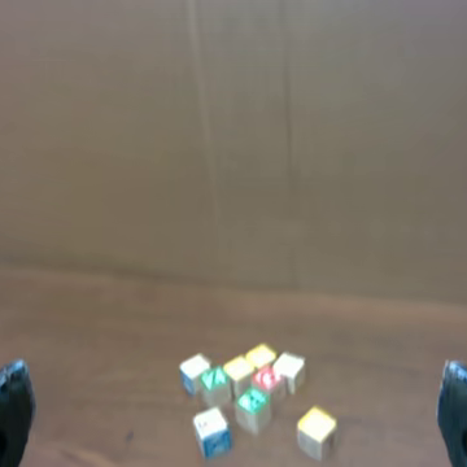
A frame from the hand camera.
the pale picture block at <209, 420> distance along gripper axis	24.9 cm
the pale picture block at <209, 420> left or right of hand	left
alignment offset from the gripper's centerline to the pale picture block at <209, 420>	2.7 cm left and 29.5 cm down
